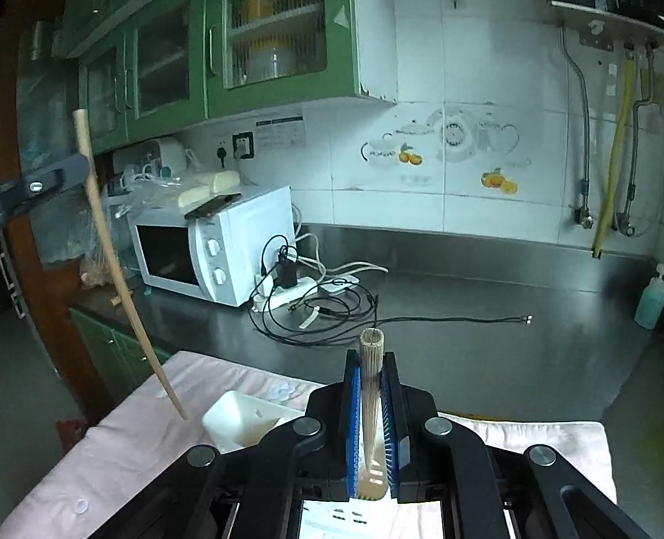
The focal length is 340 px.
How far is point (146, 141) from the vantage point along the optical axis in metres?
1.001

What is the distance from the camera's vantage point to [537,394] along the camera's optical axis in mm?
473

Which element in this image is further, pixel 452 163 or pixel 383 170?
pixel 383 170

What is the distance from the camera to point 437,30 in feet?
2.247

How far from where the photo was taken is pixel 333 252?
3.450ft

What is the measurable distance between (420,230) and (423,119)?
311 millimetres

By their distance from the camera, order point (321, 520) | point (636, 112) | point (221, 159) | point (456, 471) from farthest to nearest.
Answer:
1. point (221, 159)
2. point (636, 112)
3. point (321, 520)
4. point (456, 471)

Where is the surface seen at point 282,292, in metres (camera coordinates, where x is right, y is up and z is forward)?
(-0.123, -0.057, 0.841)

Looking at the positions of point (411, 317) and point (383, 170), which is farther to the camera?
point (383, 170)

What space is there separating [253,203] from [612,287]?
1.009 meters

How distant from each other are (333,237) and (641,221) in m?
0.918

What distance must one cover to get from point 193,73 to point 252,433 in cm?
76.2

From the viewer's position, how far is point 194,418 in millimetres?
483

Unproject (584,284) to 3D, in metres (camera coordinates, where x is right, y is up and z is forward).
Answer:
(0.698, -0.040, 0.755)

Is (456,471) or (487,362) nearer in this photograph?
(456,471)

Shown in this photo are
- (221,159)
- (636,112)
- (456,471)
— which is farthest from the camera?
(221,159)

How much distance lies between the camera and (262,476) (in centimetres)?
6.1

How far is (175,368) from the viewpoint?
60.2cm

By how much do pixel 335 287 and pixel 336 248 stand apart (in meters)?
0.193

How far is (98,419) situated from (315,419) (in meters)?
1.674

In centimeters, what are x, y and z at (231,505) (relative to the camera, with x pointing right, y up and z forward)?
(-2.5, -5.4, 6.2)

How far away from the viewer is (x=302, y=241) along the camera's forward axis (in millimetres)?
1030

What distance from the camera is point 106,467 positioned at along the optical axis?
371 mm
